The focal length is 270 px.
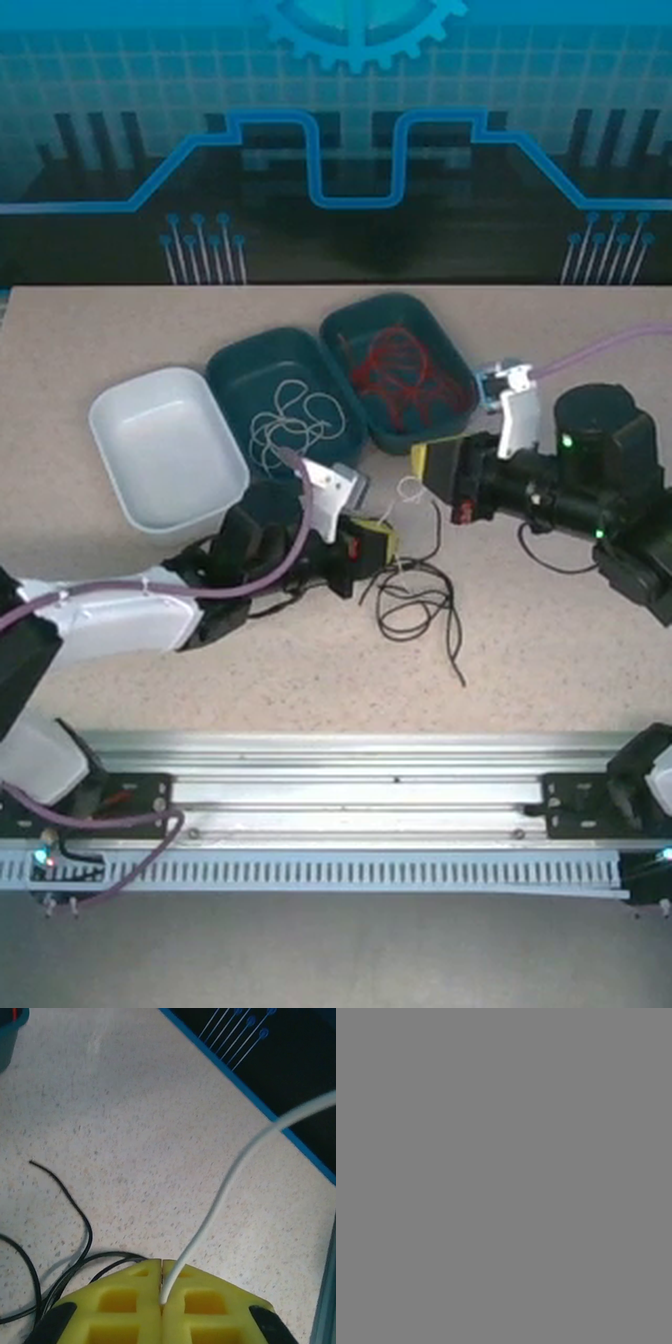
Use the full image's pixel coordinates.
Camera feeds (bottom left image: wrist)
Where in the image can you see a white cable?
[207,1219]

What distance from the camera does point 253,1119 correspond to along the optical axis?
51.6 centimetres

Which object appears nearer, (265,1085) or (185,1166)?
(185,1166)

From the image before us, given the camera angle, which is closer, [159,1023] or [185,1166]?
[185,1166]

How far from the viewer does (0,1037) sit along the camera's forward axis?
20.4 centimetres

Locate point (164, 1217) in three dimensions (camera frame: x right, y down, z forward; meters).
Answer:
(-0.003, 0.042, 0.275)

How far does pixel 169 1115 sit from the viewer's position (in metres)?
0.380

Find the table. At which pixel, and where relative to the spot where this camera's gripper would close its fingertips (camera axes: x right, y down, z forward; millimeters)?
(145,1113), offset (-28, -115, 260)

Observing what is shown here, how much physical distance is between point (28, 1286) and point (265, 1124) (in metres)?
0.484

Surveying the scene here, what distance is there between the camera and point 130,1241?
0.239 m

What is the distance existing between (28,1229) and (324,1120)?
1.905 feet

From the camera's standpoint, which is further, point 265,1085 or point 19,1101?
point 265,1085

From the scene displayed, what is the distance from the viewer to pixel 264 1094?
60.7 centimetres

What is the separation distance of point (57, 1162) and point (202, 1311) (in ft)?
0.689

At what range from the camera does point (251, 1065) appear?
59.6 cm

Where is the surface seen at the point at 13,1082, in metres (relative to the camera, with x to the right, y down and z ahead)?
(-0.157, -0.095, 0.269)

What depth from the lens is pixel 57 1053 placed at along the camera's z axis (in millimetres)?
328

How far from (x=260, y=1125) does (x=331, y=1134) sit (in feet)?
0.557

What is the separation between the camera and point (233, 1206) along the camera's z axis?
34.2 cm
